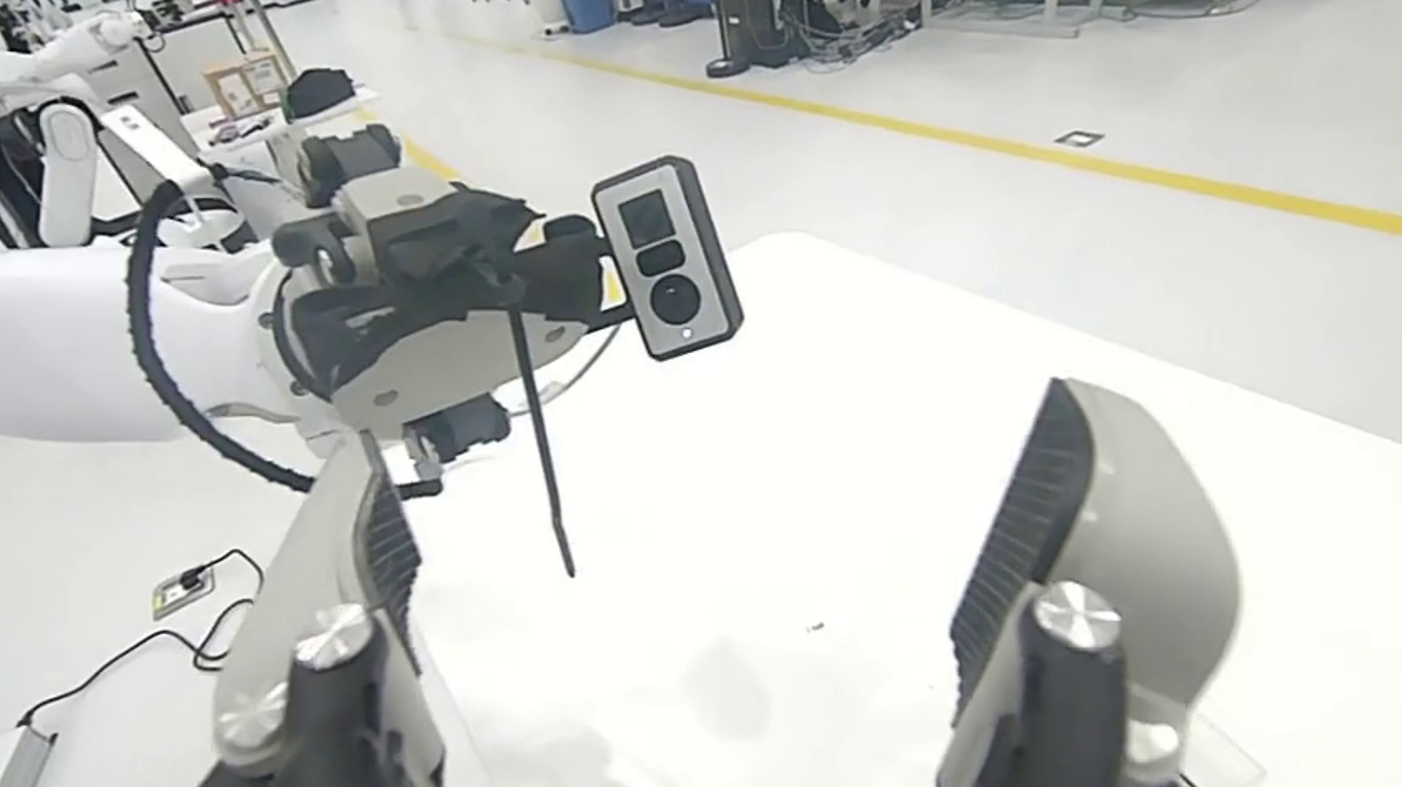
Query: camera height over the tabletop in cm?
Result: It's 41.2 centimetres up.
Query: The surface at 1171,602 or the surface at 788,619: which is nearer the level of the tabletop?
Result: The surface at 788,619 is lower.
